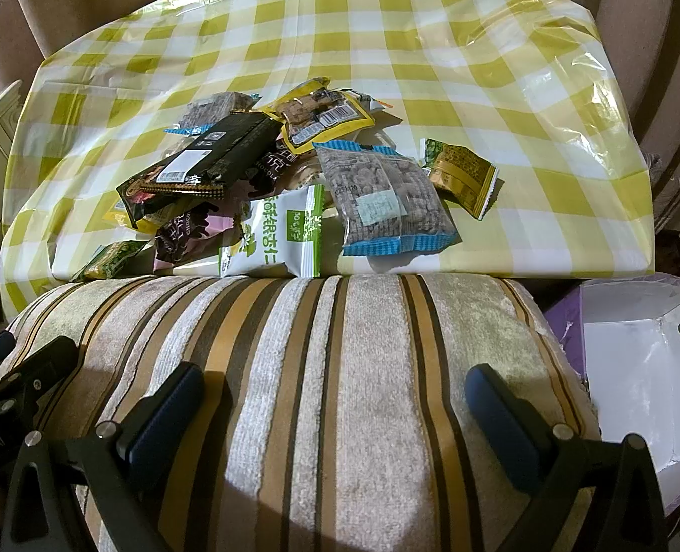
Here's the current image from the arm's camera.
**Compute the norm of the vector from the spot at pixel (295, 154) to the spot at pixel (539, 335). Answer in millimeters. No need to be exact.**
~198 mm

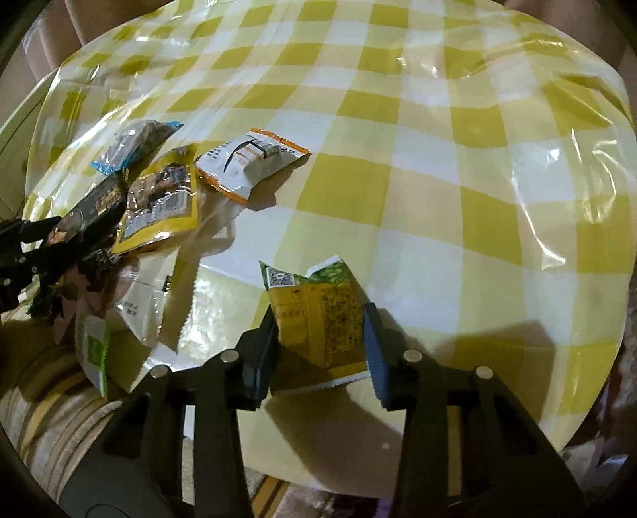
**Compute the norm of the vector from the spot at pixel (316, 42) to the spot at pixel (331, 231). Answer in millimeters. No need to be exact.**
~297 mm

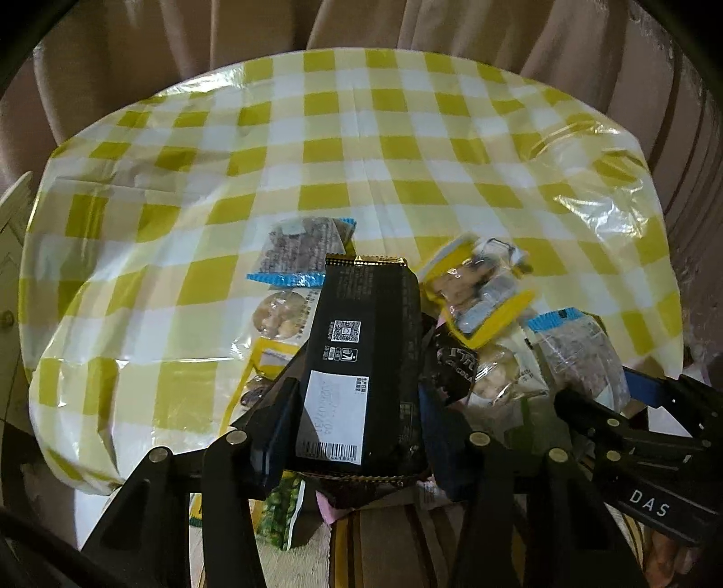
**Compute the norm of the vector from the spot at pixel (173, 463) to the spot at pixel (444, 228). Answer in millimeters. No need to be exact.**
~280 mm

